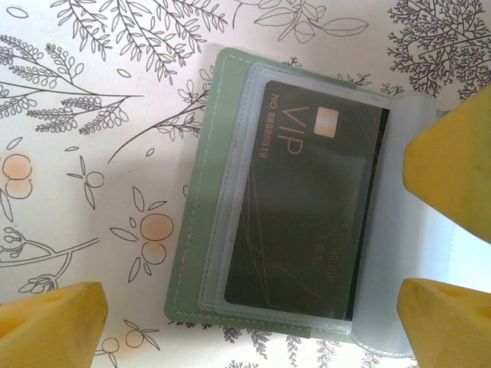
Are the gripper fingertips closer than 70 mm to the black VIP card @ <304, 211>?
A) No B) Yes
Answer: B
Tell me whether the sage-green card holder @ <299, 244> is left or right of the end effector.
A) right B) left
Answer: A
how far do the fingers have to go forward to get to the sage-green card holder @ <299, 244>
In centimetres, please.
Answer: 2.3 cm
